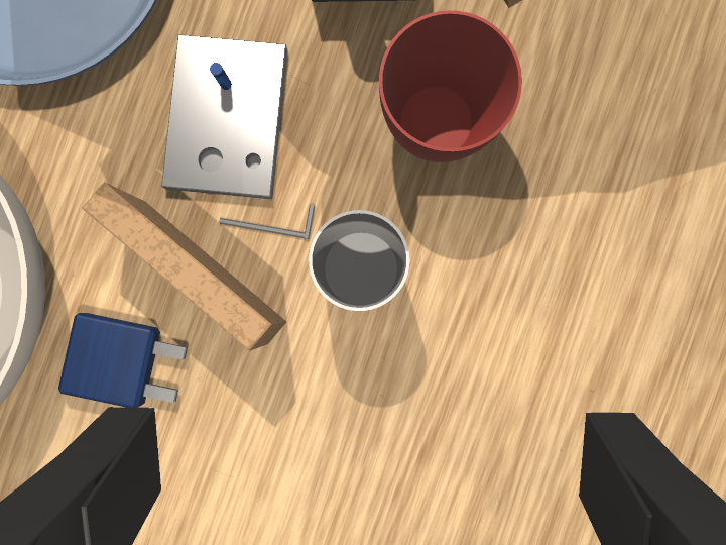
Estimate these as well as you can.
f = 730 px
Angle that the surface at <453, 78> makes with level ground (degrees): 74 degrees
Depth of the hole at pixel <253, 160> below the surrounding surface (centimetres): 0.8 cm
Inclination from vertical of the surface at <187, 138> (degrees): 90 degrees
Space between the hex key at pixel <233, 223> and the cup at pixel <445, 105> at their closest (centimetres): 5.5 cm
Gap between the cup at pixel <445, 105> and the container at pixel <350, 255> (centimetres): 3.4 cm
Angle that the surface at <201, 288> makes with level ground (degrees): 0 degrees
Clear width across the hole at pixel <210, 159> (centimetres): 1.3 cm
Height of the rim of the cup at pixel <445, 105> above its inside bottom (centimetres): 6.9 cm
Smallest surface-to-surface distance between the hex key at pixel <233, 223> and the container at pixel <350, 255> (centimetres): 1.1 cm
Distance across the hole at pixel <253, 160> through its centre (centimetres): 0.8 cm
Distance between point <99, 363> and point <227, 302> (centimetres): 9.2 cm
